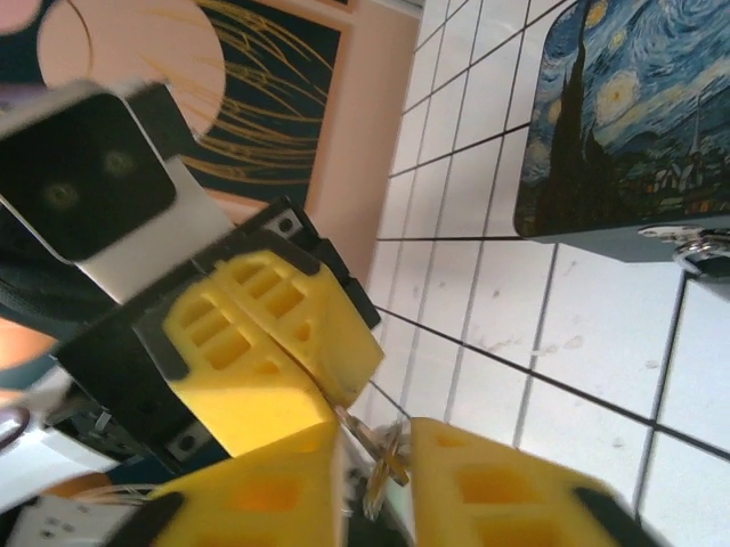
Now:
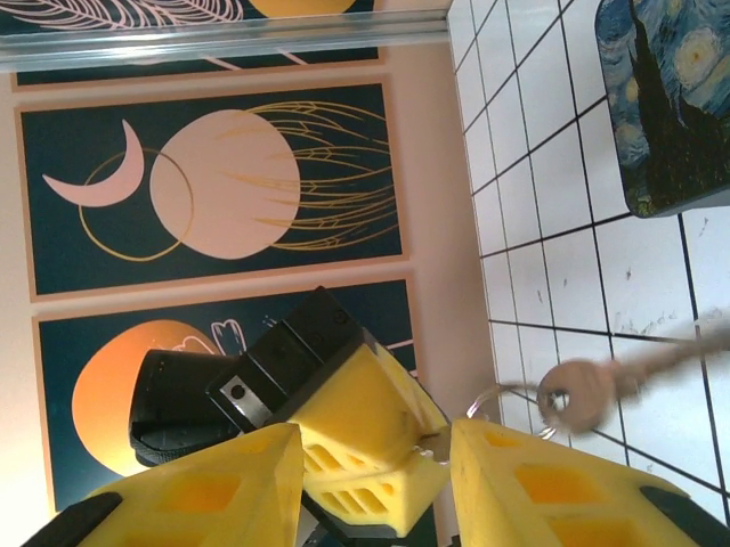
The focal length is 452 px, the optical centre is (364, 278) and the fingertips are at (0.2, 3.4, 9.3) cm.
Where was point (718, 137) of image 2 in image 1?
[607, 178]
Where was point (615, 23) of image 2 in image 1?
[563, 41]
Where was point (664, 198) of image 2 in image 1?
[545, 224]
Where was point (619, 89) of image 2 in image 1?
[545, 107]
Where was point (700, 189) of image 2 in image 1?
[577, 224]
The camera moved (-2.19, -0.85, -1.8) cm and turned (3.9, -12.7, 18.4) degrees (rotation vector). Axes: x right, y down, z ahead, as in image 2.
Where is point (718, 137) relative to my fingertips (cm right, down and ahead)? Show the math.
Match in image 1: (607, 178)
Lens distortion: small
Corrected for the turn = (607, 178) rotated by (-3.9, 12.7, -18.4) degrees = (699, 99)
Parallax in y = 99 - 137 = -38 px
Pixels from centre = 99 - 278 = -179 px
Depth = (focal length · move down - pixels from centre · move ahead) / parallax = (452 · (-0.85) - (-179) · (-1.8)) / (-38) = (-384.2 - 322.2) / (-38) = -706.4 / (-38) = 18.6 cm
Right of the camera ≈ 14.7 cm
Down from the camera ≈ -5.9 cm
From the fingertips = (right, down, depth) - fingertips = (14.7, -5.9, 18.6) - (0.2, 3.4, 9.3) = (14.5, -9.3, 9.3) cm
Between the fingers? no
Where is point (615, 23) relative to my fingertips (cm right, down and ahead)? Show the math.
Match in image 1: (563, 41)
Lens distortion: small
Corrected for the turn = (563, 41) rotated by (-3.9, 12.7, -18.4) degrees = (593, -15)
Parallax in y = -15 - 23 = -38 px
Pixels from centre = -15 - 278 = -293 px
Depth = (focal length · move down - pixels from centre · move ahead) / parallax = (452 · (-0.85) - (-293) · (-1.8)) / (-38) = (-384.2 - 527.4) / (-38) = -911.6 / (-38) = 24.0 cm
Right of the camera ≈ 13.5 cm
Down from the camera ≈ -13.7 cm
From the fingertips = (right, down, depth) - fingertips = (13.5, -13.7, 24.0) - (0.2, 3.4, 9.3) = (13.3, -17.1, 14.7) cm
Between the fingers? no
